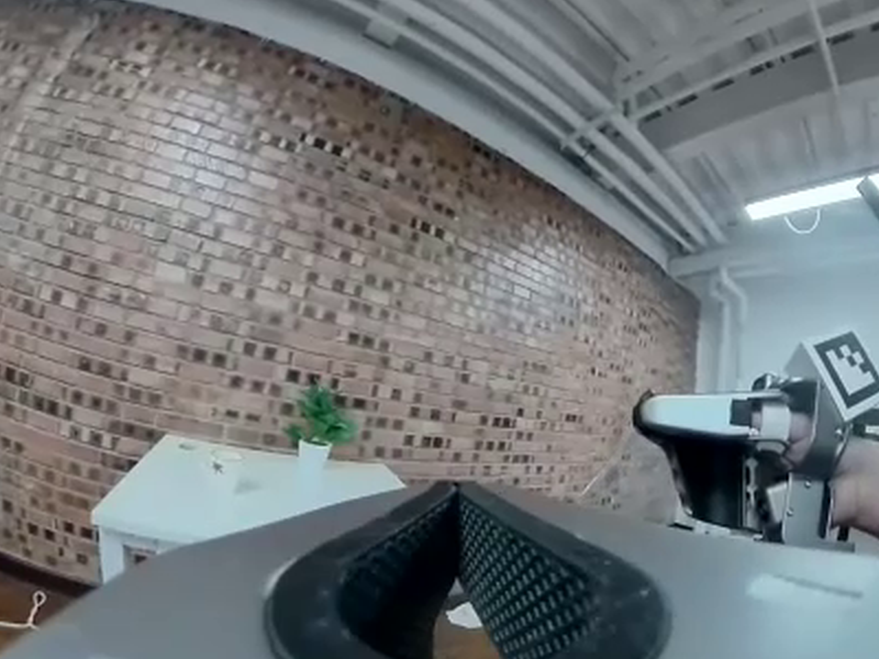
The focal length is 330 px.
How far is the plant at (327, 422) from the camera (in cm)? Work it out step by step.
True size ≈ 19.5 cm
Endpoints: (299, 409), (353, 434)
Apparent size = √((353 - 299)² + (434 - 409)²) = 60 px
Depth = focal length × true size / apparent size = 330 × 19.5 / 60 = 107.2 cm
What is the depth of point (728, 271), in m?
2.235
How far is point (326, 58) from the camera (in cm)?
116.8
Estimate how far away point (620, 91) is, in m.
1.373
